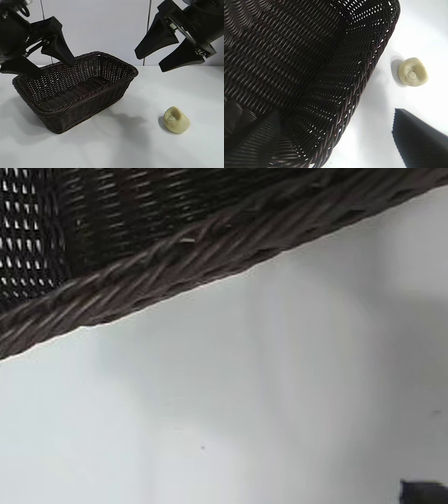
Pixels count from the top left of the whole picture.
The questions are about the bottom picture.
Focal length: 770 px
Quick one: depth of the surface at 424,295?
About 30.6 centimetres
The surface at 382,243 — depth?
About 31.7 centimetres
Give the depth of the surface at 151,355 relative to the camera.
About 36.1 centimetres
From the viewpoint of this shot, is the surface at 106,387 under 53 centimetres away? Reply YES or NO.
YES
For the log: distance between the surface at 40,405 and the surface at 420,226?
About 20.4 centimetres
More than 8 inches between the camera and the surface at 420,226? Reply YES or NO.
YES
